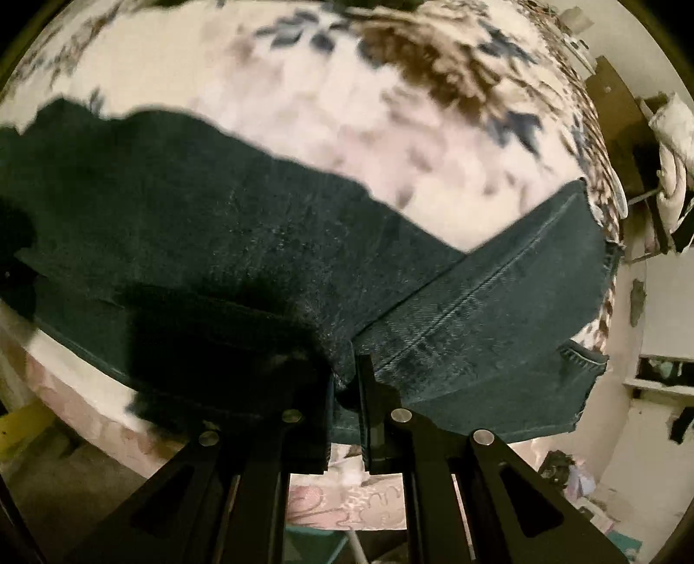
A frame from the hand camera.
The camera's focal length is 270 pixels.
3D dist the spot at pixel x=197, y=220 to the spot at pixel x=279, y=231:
3.7 cm
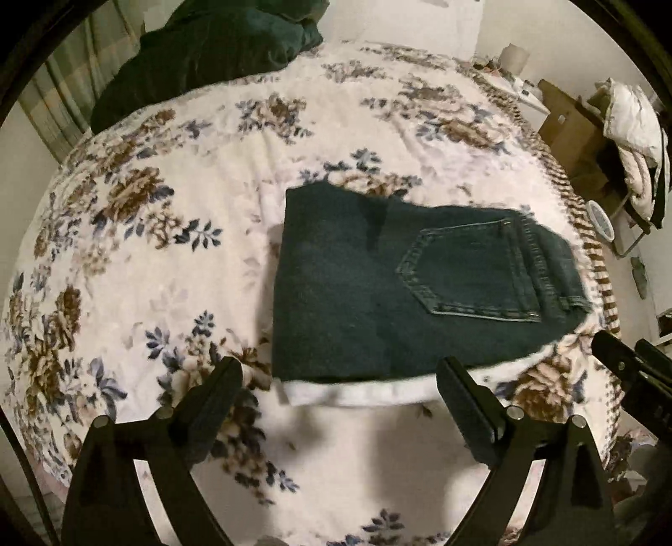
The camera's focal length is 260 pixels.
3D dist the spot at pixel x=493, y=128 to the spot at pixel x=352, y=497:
94.9 cm
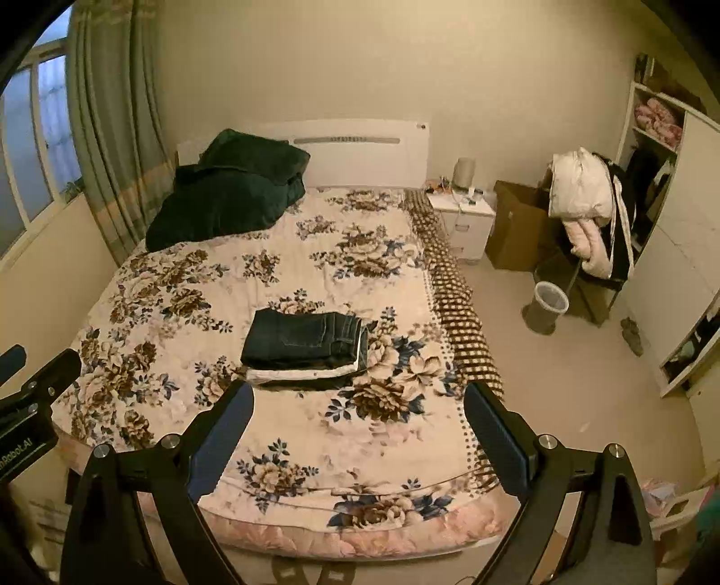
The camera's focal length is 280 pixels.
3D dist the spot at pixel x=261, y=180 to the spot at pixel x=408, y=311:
114.6 cm
